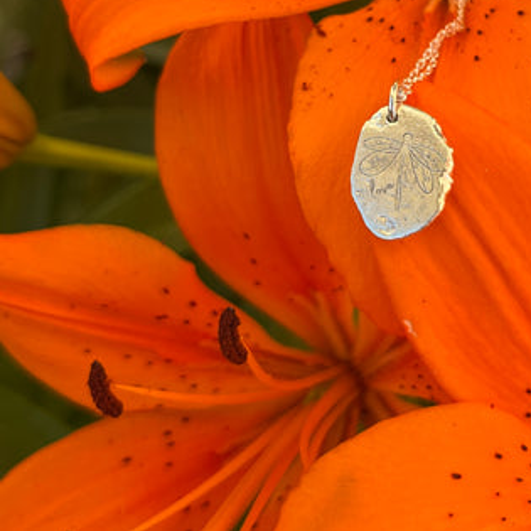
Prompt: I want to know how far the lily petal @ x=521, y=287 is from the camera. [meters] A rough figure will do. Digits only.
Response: 0.28

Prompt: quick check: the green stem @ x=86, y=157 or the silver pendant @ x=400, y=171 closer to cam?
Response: silver pendant

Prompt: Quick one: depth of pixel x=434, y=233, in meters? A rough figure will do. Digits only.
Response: 0.28

